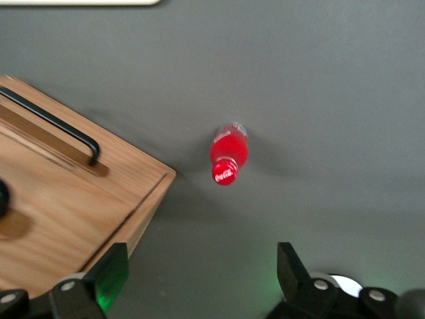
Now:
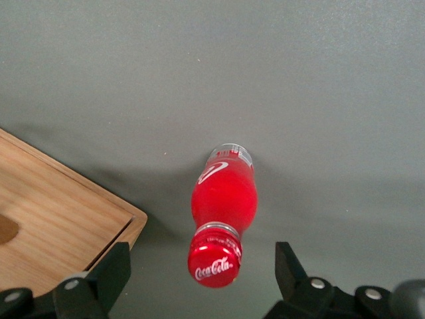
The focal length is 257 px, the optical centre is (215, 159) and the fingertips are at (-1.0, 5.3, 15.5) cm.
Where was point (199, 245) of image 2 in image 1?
[217, 165]
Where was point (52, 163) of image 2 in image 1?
[111, 136]
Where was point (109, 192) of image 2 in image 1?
[150, 156]
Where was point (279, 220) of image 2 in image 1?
[266, 173]
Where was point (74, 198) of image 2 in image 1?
[131, 157]
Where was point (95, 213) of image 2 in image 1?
[145, 167]
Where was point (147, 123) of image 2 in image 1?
[176, 108]
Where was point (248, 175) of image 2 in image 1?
[243, 140]
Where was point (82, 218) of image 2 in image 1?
[139, 169]
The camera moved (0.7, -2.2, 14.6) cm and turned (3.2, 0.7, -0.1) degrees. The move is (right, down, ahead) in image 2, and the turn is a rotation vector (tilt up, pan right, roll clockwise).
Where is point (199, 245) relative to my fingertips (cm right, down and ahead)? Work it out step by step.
In image 1: (217, 165)
Lens distortion: small
With the camera's turn undone = (217, 165) rotated by (-3.2, -0.7, 0.1) degrees = (214, 179)
Parallax in y = 179 - 245 = -66 px
Pixels from centre = 179 - 159 = 20 px
Depth = (focal length * move down - pixels from centre * move ahead) / parallax = (257 * (-2.2) - 20 * 14.6) / (-66) = (-565.4 - 292) / (-66) = -857.4 / (-66) = 13.0 cm
Right of the camera = (x - centre x) * depth / focal length = (199 - 215) * 13.0 / 257 = -0.8 cm
Down from the camera = (y - centre y) * depth / focal length = (245 - 159) * 13.0 / 257 = 4.4 cm
Offset = (right, down, depth) - fingertips = (-0.8, 4.4, 13.0) - (-1.0, 5.3, 15.5) = (0.2, -0.9, -2.5) cm
Would the fingertips close on that exact spot? maybe
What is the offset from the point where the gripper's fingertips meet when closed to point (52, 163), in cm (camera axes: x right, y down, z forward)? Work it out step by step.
In image 1: (111, 136)
Lens distortion: small
With the camera's turn undone = (111, 136) rotated by (-3.2, -0.7, 0.1) degrees = (108, 150)
Parallax in x = 108 - 52 = 56 px
Pixels from centre = 108 - 215 = -107 px
Depth = (focal length * move right - pixels from centre * move ahead) / parallax = (257 * 0.7 - (-107) * 14.6) / 56 = (179.9 - (-1562.2)) / 56 = 1742.1 / 56 = 31.1 cm
Right of the camera: about -20.0 cm
Down from the camera: about 0.5 cm
Offset = (right, down, depth) - fingertips = (-20.0, 0.5, 31.1) - (-1.0, 5.3, 15.5) = (-19.0, -4.8, 15.6) cm
Would the fingertips close on that exact spot? no
